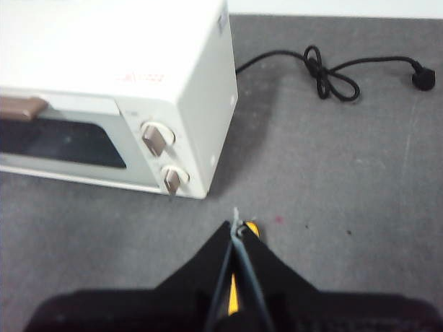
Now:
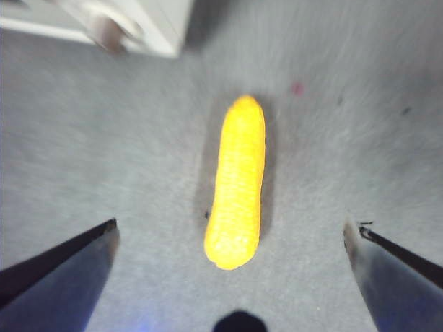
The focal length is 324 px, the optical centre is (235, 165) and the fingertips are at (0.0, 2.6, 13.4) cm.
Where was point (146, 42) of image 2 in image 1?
[188, 189]
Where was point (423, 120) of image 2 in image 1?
[360, 238]
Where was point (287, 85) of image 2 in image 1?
[272, 218]
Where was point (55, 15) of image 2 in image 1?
[143, 174]
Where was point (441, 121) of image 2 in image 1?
[372, 238]
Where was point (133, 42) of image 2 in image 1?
[181, 190]
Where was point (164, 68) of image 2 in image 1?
[194, 208]
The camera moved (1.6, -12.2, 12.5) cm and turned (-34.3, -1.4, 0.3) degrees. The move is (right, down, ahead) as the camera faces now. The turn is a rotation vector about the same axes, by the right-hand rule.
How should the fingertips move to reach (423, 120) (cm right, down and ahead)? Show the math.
Same point in image 1: (360, 238)
Lens distortion: small
Without the rotation = (360, 238) rotated by (34.3, 1.4, -0.3) degrees = (376, 36)
Shift in y = 36 - 120 = -84 px
Pixels from centre = 36 - 165 = -129 px
Depth = (focal length * move down - pixels from centre * move ahead) / shift = (324 * (-12.2) - (-129) * 12.5) / (-84) = (-3952.8 - (-1612.5)) / (-84) = -2340.3 / (-84) = 27.9 cm
Right of the camera ≈ 16.0 cm
Down from the camera ≈ -3.8 cm
From the fingertips = (right, down, depth) - fingertips = (16.0, -3.8, 27.9) - (0.0, 2.6, 13.4) = (16.0, -6.4, 14.5) cm
Between the fingers? no
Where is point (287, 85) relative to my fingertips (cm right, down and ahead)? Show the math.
Same point in image 1: (272, 218)
Lens distortion: small
Without the rotation = (272, 218) rotated by (34.3, 1.4, -0.3) degrees = (284, 13)
Shift in y = 13 - 85 = -72 px
Pixels from centre = 13 - 165 = -152 px
Depth = (focal length * move down - pixels from centre * move ahead) / shift = (324 * (-12.2) - (-152) * 12.5) / (-72) = (-3952.8 - (-1900)) / (-72) = -2052.8 / (-72) = 28.5 cm
Right of the camera = (x - centre x) * depth / focal length = (287 - 235) * 28.5 / 324 = 4.6 cm
Down from the camera = (y - centre y) * depth / focal length = (85 - 165) * 28.5 / 324 = -7.0 cm
From the fingertips = (right, down, depth) - fingertips = (4.6, -7.0, 28.5) - (0.0, 2.6, 13.4) = (4.6, -9.6, 15.1) cm
Between the fingers? no
